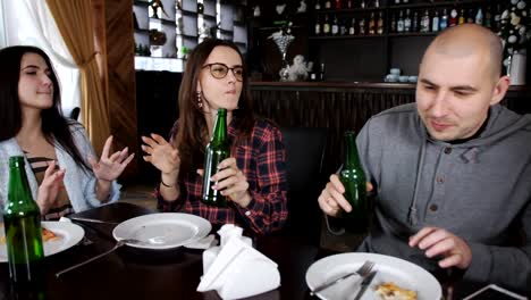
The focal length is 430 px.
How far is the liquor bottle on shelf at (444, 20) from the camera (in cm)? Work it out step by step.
Edge pixels: (444, 8), (442, 30)
True size ≈ 28.9 cm
Size in the image = sqrt((444 - 442)^2 + (30 - 8)^2) = 22 px
Depth = focal length * true size / size in the image = 430 * 28.9 / 22 = 564.9 cm
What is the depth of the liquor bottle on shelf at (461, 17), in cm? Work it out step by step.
Edge pixels: (462, 9), (461, 24)
True size ≈ 19.7 cm
Size in the image = sqrt((462 - 461)^2 + (24 - 9)^2) = 15 px
Depth = focal length * true size / size in the image = 430 * 19.7 / 15 = 564.7 cm
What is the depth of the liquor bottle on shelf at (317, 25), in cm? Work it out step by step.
Edge pixels: (318, 15), (317, 35)
True size ≈ 30.1 cm
Size in the image = sqrt((318 - 317)^2 + (35 - 15)^2) = 20 px
Depth = focal length * true size / size in the image = 430 * 30.1 / 20 = 647.1 cm
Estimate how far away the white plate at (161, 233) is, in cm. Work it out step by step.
Edge pixels: (112, 233), (211, 229)
True size ≈ 28.1 cm
Size in the image = sqrt((211 - 112)^2 + (233 - 229)^2) = 99 px
Depth = focal length * true size / size in the image = 430 * 28.1 / 99 = 122.1 cm
